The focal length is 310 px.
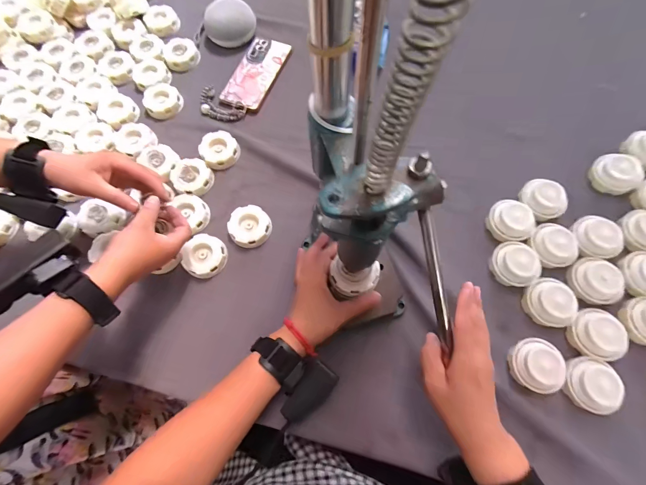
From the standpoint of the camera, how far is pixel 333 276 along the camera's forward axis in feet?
1.269

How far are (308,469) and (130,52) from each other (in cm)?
74.6

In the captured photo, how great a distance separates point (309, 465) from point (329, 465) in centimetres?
2.5

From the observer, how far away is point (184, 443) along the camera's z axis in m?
0.292

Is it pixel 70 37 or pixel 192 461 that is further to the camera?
pixel 70 37

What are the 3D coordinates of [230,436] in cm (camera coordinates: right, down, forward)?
(-9.5, 19.7, 31.8)

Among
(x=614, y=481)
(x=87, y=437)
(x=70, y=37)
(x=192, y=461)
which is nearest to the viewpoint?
(x=192, y=461)

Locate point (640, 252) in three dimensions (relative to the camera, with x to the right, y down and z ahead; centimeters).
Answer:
(43.5, 1.4, 42.8)

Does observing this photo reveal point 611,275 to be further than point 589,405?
Yes

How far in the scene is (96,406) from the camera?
49.1 centimetres

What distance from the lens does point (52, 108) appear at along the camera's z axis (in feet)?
1.798

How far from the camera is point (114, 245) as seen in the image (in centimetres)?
33.7

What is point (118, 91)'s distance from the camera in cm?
56.9

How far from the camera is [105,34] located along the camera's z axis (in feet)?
1.987

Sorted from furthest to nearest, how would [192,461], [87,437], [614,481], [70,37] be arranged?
[70,37], [87,437], [614,481], [192,461]

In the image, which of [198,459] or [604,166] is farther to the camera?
[604,166]

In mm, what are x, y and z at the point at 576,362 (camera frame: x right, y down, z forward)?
(323, 153, 399)

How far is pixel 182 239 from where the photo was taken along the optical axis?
1.300ft

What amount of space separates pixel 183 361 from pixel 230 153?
324 millimetres

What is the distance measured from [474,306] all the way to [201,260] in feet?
1.197

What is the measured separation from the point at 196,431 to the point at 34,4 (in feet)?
2.741

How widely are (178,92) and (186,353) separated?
1.466 ft

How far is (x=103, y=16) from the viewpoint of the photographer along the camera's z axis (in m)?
0.612
